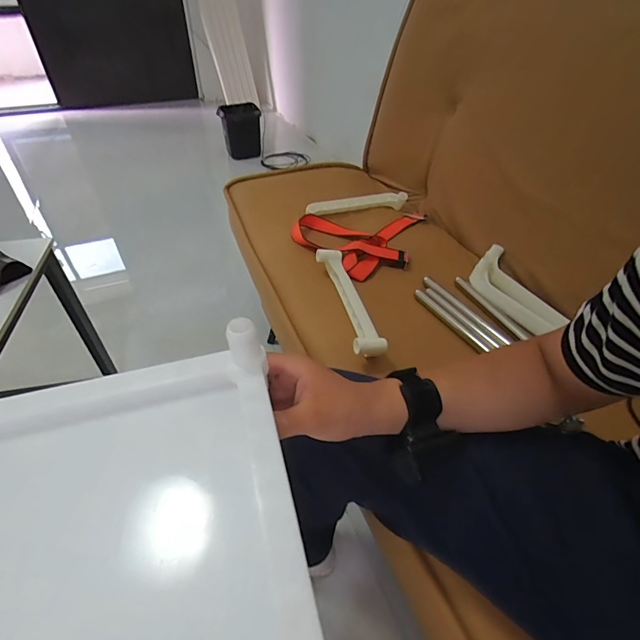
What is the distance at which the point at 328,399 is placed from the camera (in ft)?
1.017

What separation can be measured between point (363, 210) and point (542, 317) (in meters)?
0.555

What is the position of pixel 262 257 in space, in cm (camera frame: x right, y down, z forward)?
(-13.7, -15.1, 91.8)

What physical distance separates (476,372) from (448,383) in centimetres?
3.3

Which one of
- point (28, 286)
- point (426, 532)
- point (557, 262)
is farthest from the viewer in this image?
point (557, 262)

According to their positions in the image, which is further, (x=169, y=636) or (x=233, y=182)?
(x=233, y=182)

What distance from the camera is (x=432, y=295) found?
2.577ft

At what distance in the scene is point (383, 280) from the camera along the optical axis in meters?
0.844

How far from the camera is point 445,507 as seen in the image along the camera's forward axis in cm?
35.9

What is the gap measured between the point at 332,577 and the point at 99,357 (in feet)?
2.340

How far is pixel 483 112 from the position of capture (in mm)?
989

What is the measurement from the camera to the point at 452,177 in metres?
1.116

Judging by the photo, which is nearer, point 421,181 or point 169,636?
point 169,636

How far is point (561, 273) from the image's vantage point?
83.7cm

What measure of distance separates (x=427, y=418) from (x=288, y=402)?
0.131m

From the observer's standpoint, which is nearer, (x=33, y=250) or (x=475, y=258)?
(x=33, y=250)

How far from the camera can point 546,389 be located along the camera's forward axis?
14.73 inches

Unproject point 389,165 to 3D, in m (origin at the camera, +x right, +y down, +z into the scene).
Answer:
(0.286, -0.638, 1.587)

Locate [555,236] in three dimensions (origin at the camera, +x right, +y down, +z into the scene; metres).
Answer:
(0.502, -0.177, 0.823)

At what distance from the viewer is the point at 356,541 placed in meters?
0.761

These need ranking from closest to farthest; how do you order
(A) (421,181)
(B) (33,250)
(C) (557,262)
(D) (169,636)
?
(D) (169,636) → (B) (33,250) → (C) (557,262) → (A) (421,181)

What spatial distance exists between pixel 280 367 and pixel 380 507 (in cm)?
21.2

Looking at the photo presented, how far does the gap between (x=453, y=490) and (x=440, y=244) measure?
0.701 meters
